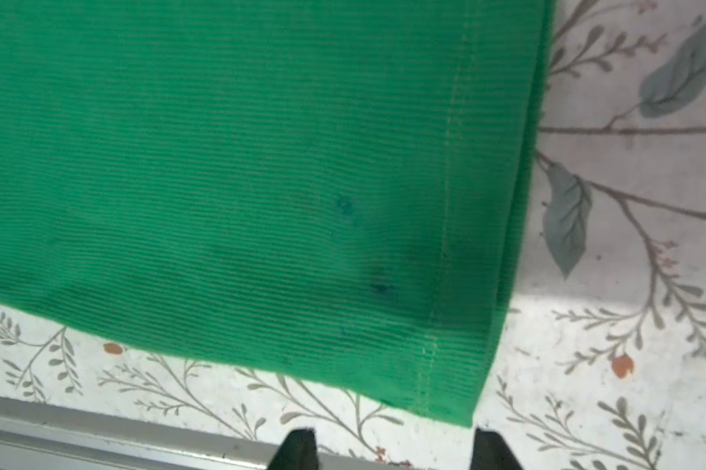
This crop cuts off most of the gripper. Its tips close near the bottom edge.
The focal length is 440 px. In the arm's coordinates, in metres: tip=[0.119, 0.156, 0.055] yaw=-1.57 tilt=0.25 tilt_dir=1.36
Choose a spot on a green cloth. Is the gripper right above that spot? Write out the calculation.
Green cloth: pixel (156, 63)
Where the gripper would land: (424, 326)
Offset right in the picture ≈ -0.071 m
Offset up in the picture ≈ 0.070 m
Picture right, in the arm's axes = (cos(yaw), sin(yaw)) = (cos(-1.57), sin(-1.57)) = (0.001, -1.000)
Picture up, in the arm's axes = (-sin(yaw), cos(yaw)) = (1.000, 0.001)
Move = offset right × picture right + offset up × picture up = -0.071 × (0.001, -1.000) + 0.070 × (1.000, 0.001) = (0.070, 0.071) m
Goal = tip + move = (0.119, 0.156) + (0.070, 0.071) = (0.189, 0.227) m
Length of the move = √(0.070² + 0.071²) = 0.100 m
Lined up (within 0.02 m)? 0.100 ≥ 0.02, so no
